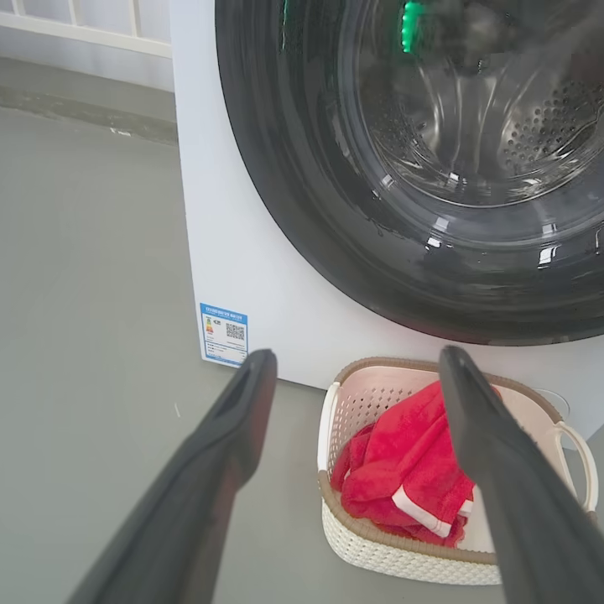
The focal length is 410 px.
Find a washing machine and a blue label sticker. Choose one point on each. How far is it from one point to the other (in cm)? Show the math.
Washing machine: at (425, 166), depth ≈ 44.9 cm
Blue label sticker: at (224, 324), depth ≈ 58.6 cm
Difference in the image plane ≈ 32.2 cm
Depth difference = 58.6 − 44.9 = 13.7 cm
Distance = √(difference in the image plane² + depth difference²) = √(32.2² + 13.7²) = 35.0 cm
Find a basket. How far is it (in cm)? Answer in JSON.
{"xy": [377, 382], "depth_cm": 54.7}
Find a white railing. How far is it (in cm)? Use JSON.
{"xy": [15, 19], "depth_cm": 100.5}
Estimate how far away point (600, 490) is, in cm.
64.0
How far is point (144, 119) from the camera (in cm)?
104.5
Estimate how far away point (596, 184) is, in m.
0.422
